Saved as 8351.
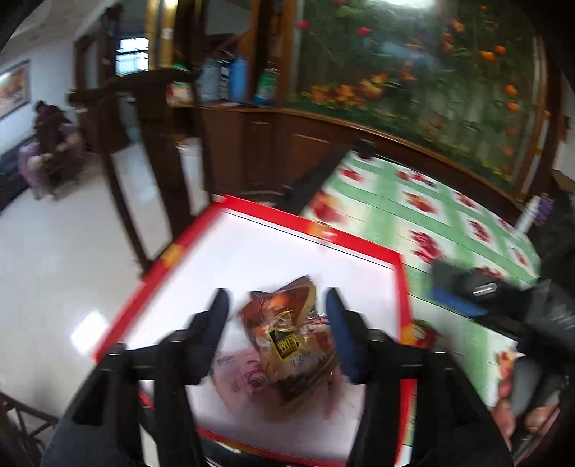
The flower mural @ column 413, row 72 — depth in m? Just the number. 0.839
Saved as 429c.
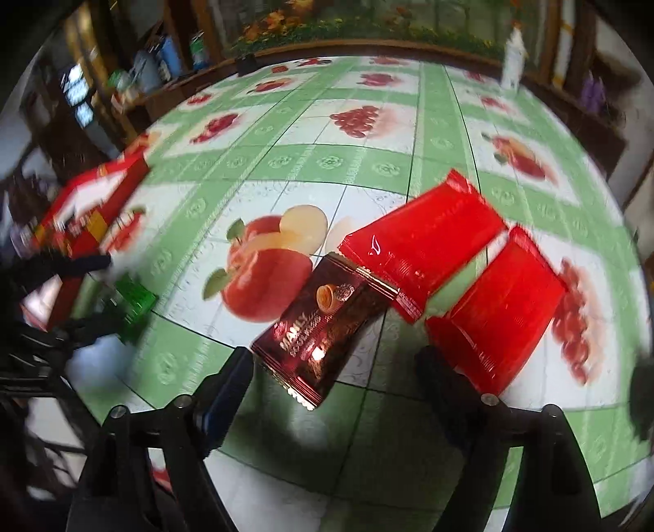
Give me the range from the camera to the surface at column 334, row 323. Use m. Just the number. 0.120
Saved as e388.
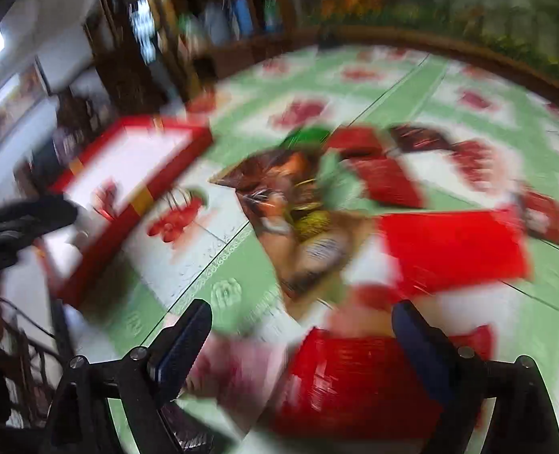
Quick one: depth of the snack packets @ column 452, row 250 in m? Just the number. 0.130
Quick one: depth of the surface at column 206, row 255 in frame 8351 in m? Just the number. 0.246
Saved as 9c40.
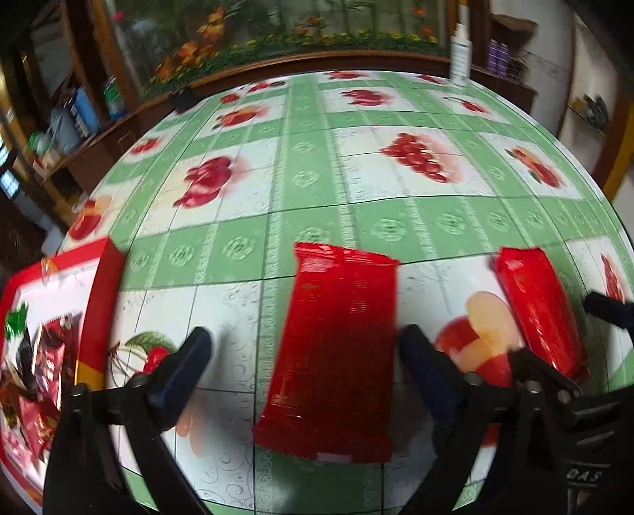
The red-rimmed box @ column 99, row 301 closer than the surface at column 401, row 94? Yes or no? yes
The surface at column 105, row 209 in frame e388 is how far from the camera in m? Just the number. 0.242
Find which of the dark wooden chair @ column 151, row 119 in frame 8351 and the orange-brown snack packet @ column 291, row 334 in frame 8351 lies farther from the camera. dark wooden chair
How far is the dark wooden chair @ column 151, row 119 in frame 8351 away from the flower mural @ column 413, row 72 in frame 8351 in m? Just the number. 1.361
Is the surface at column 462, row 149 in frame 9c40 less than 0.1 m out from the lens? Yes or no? no
